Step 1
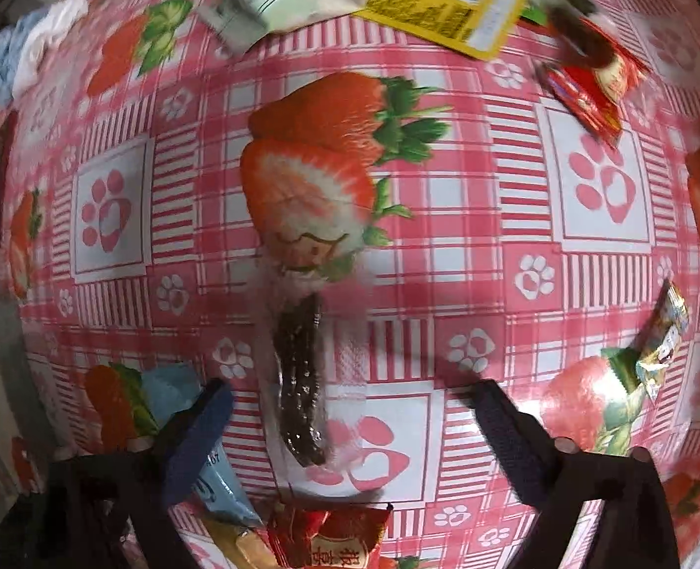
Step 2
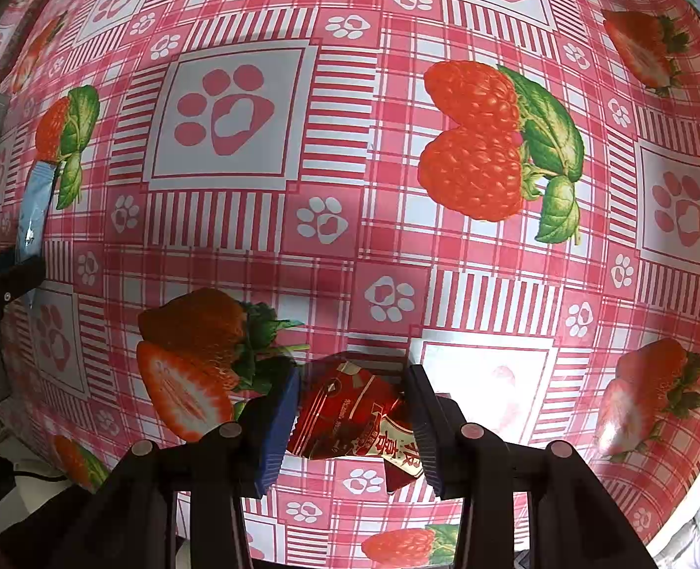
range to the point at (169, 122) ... 100 millimeters
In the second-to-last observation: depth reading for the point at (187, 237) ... 116 millimeters
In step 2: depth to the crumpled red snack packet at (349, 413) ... 106 millimeters
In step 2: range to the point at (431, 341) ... 115 millimeters
